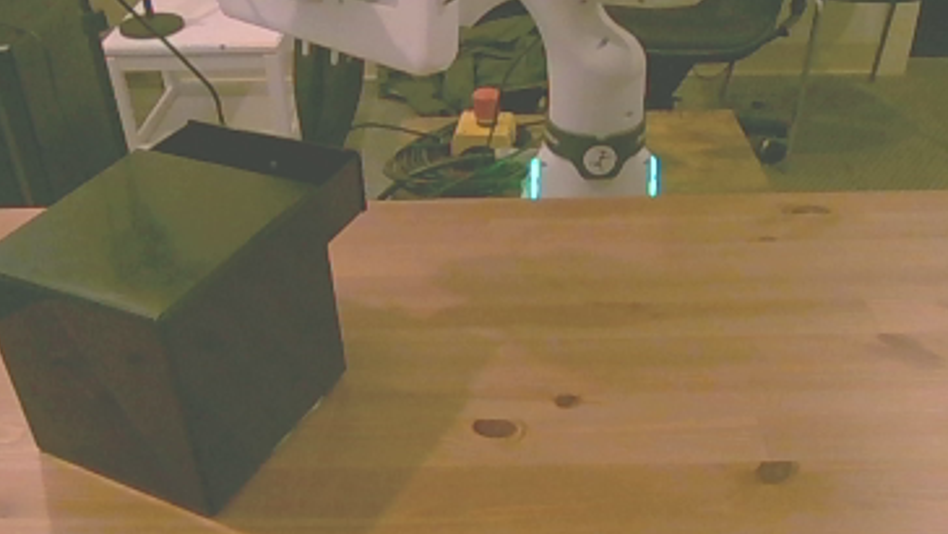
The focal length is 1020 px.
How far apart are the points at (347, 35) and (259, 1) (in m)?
0.085
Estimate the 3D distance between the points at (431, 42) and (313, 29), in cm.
10.0
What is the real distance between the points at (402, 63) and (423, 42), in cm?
2.3
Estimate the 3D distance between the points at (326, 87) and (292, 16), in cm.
5.3
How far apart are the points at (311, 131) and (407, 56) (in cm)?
11.7
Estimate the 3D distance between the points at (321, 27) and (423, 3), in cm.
9.1
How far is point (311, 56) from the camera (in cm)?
72.3
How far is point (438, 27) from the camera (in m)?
0.653
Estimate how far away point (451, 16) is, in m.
0.661
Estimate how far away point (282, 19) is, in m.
0.720
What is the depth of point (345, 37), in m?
0.690
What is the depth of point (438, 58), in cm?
66.2
